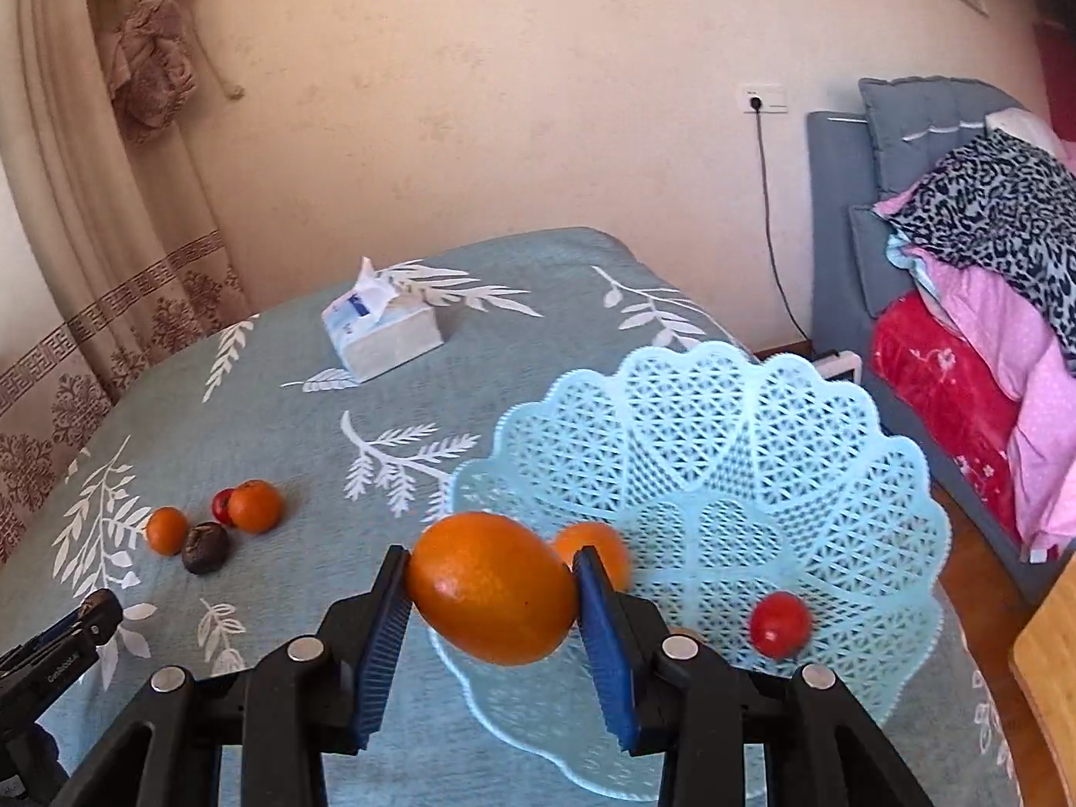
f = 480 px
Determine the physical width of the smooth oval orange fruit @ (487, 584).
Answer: 43 mm.
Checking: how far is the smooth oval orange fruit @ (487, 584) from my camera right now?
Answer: 102 mm.
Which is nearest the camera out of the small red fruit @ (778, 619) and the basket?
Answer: The small red fruit.
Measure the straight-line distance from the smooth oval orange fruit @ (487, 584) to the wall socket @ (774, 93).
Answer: 1529 mm.
